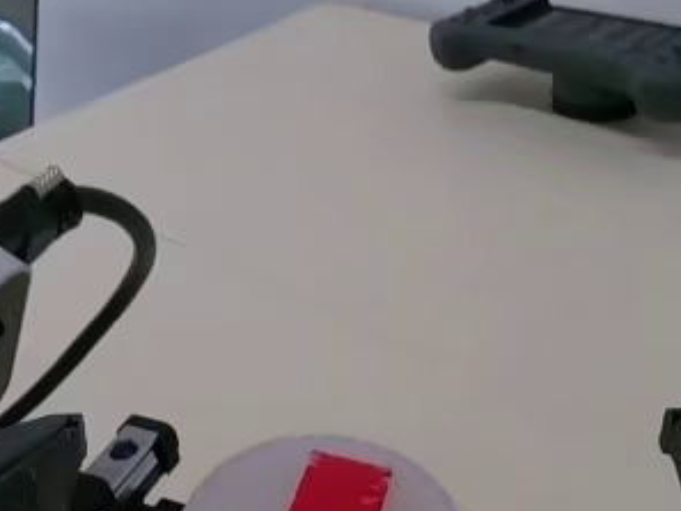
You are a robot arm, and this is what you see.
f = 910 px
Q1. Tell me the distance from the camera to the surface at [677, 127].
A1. Around 611 millimeters.

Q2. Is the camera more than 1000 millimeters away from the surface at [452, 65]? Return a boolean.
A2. False

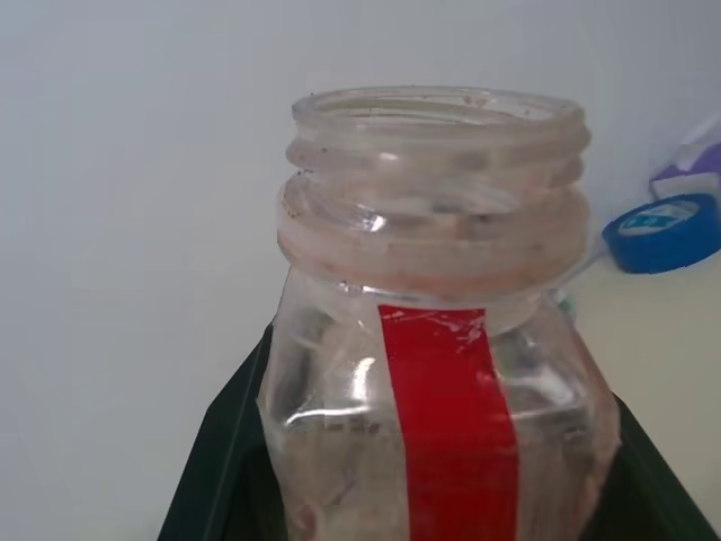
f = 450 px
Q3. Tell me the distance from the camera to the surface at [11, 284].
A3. Around 435 millimeters.

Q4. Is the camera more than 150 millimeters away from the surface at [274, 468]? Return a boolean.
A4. False

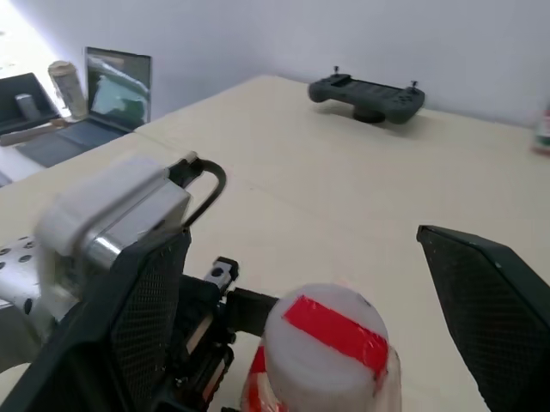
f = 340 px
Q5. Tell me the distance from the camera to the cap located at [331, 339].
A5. Around 105 millimeters.

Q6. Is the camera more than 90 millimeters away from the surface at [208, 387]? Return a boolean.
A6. True

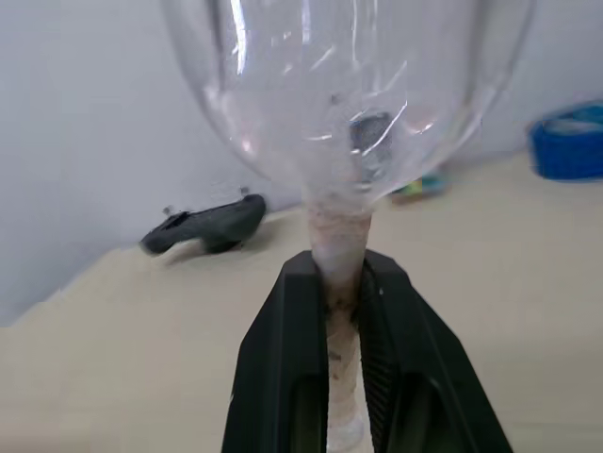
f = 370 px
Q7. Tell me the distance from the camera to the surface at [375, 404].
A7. Around 70 millimeters.

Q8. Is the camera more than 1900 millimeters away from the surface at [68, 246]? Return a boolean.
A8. False

